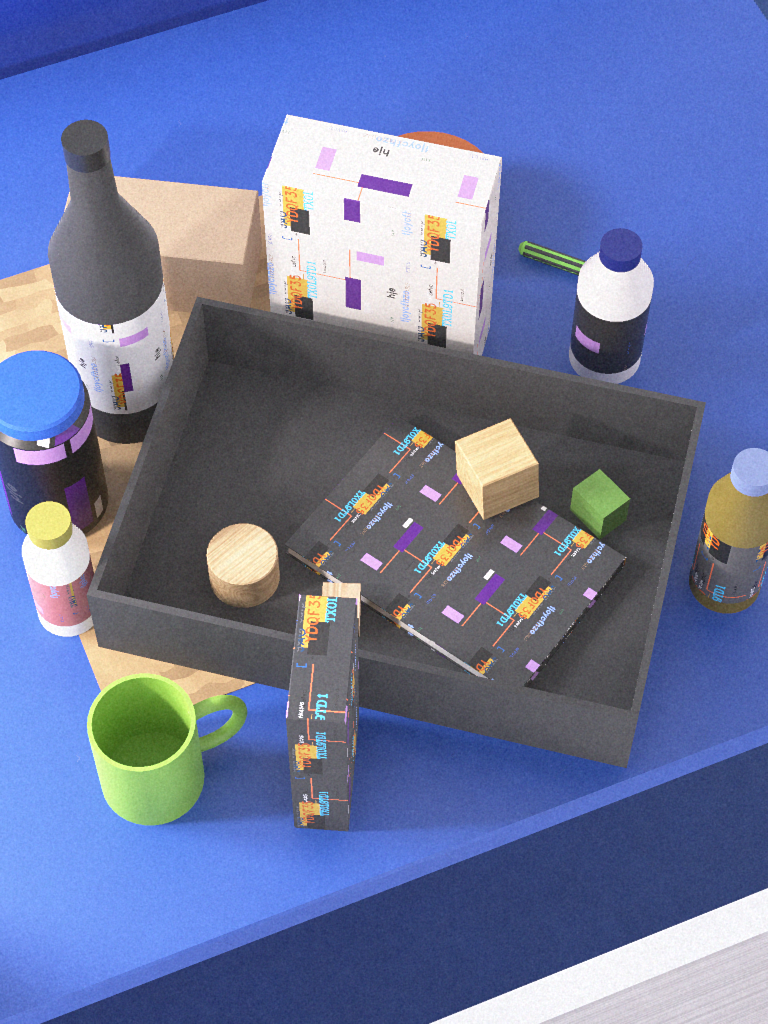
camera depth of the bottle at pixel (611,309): 1.61m.
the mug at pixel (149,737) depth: 1.53m.
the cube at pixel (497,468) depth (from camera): 1.57m.
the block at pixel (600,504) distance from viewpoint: 1.59m.
